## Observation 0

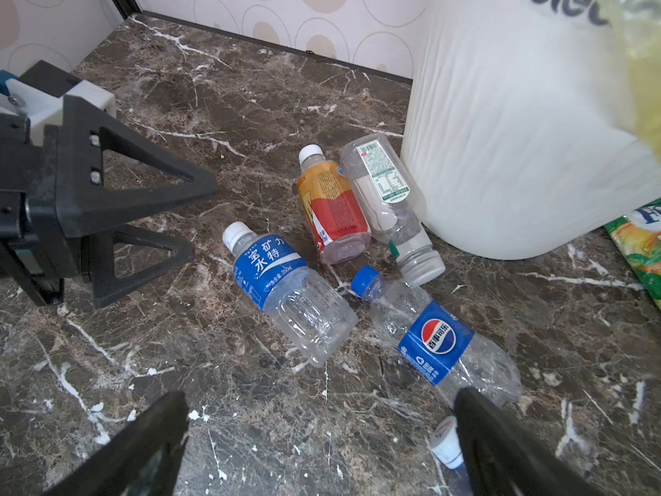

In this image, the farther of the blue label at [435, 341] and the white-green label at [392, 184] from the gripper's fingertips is the white-green label.
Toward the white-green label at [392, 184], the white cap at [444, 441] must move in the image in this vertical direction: up.
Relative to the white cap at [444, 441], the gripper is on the left.
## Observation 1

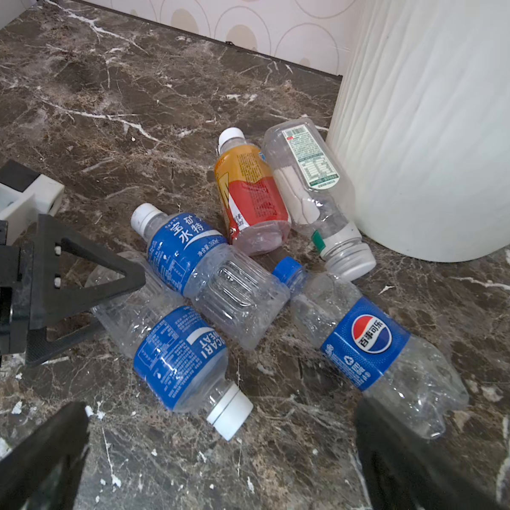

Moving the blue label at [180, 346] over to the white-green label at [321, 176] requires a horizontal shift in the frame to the right.
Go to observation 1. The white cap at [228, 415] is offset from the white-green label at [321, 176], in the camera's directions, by 3.5 inches to the left, 6.8 inches down and 2.6 inches back.
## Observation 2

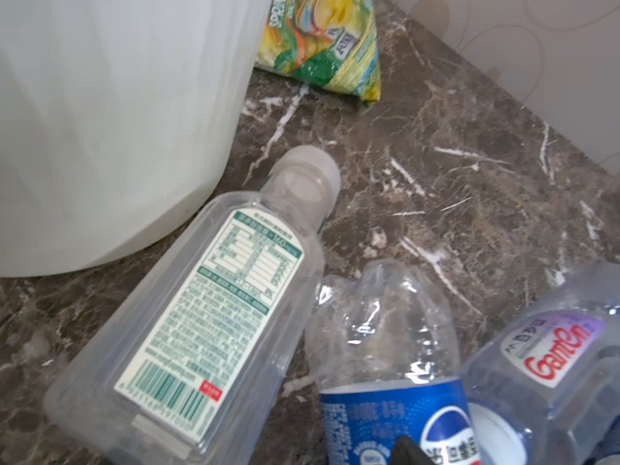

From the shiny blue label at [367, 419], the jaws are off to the left as seen in the photo.
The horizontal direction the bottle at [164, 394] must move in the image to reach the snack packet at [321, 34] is right.
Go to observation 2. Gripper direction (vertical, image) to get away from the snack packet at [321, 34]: down.
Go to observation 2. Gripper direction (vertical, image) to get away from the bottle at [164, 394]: down.
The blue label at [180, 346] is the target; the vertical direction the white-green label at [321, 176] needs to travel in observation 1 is down.
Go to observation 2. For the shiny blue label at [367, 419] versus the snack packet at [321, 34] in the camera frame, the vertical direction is down.
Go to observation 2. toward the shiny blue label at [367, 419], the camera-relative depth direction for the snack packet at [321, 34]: closer
